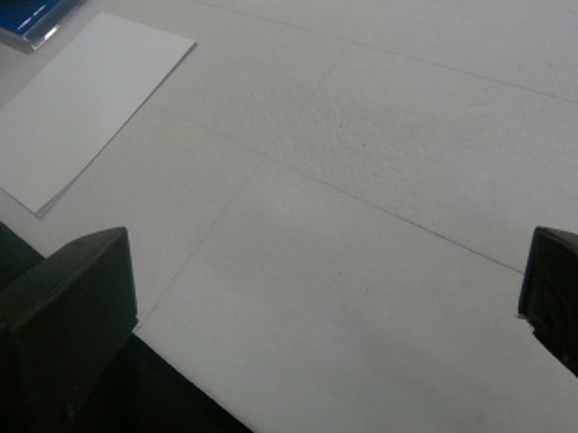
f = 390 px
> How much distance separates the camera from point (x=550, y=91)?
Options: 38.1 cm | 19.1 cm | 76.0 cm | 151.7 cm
19.1 cm
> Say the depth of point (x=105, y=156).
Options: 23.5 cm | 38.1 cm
23.5 cm
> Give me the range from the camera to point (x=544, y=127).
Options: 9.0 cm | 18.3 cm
18.3 cm
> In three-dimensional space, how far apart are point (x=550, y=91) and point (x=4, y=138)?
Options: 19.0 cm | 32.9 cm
32.9 cm
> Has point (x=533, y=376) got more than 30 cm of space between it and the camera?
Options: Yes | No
No
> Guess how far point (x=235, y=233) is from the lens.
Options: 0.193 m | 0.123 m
0.193 m
